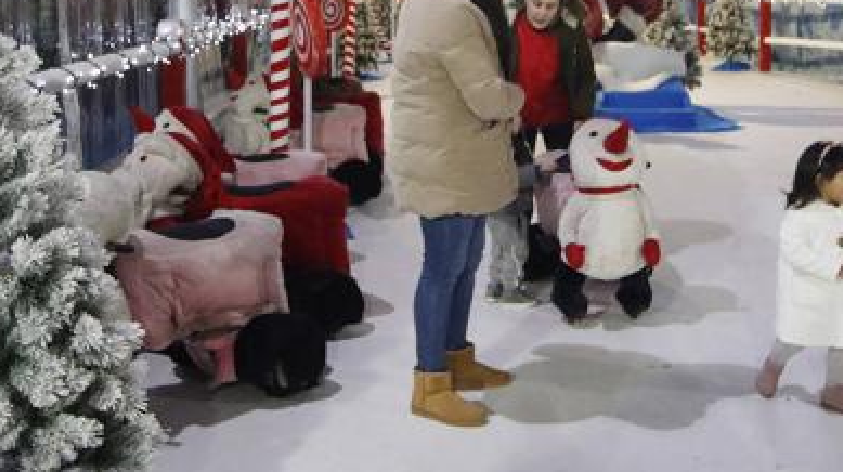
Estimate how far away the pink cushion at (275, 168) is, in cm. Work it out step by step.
Edges: (234, 174), (327, 160)
Real size ≈ 35.0 cm
Size in pixels = √((327 − 234)² + (174 − 160)²) = 94 px
Focal length ≈ 1030 px
Depth = focal length × real size / size in pixels = 1030 × 35.0 / 94 = 383.5 cm
